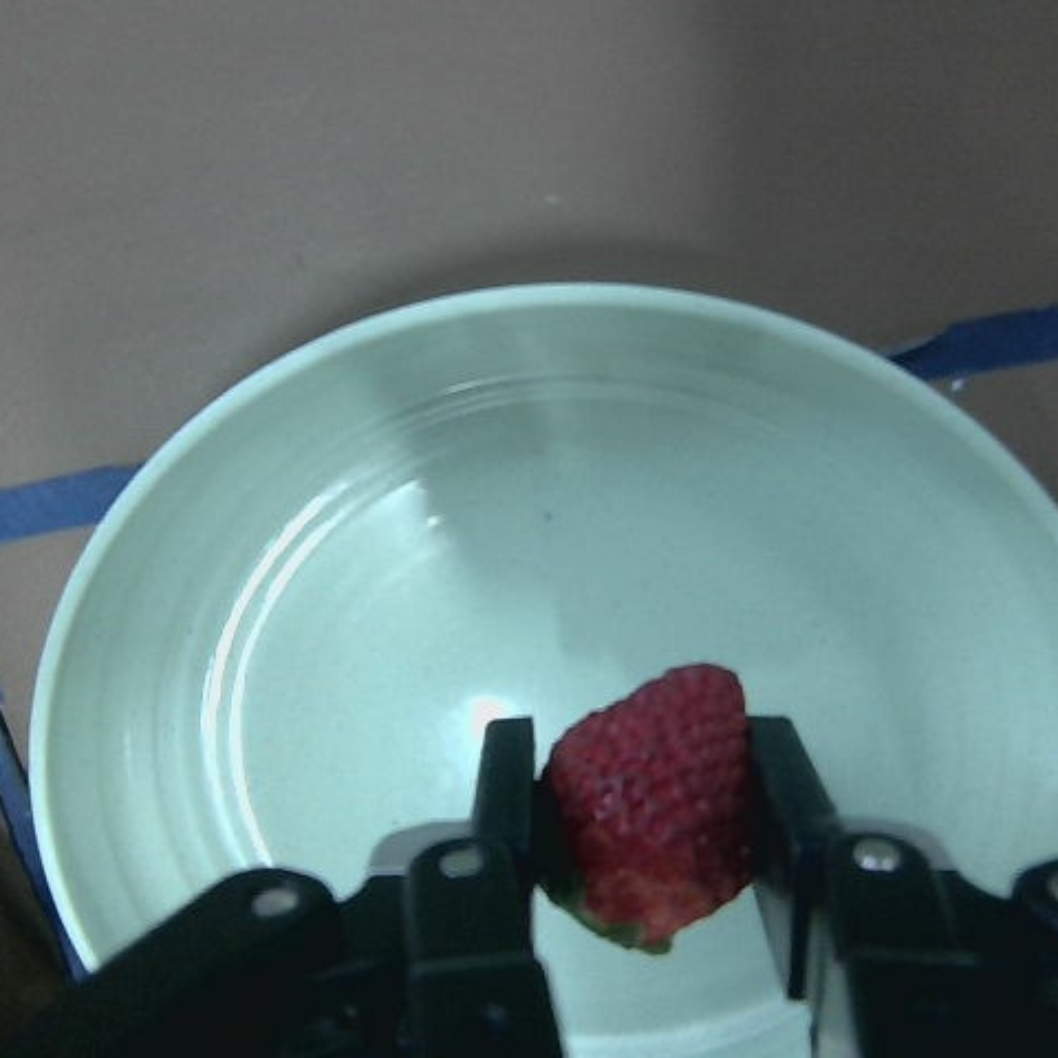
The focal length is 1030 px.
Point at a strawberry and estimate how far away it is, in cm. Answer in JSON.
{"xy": [646, 776], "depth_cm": 13.7}
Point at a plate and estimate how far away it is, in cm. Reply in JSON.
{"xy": [514, 501], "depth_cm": 18.6}
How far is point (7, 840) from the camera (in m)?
0.22
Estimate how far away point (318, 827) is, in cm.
20.8
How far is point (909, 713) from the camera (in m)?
0.20
